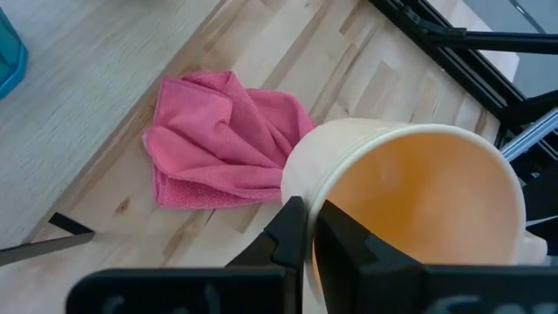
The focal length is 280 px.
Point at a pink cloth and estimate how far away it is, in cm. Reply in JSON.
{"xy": [225, 132], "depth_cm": 31.2}
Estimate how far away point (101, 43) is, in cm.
18.2
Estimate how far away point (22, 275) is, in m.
0.260
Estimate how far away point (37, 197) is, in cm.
15.6
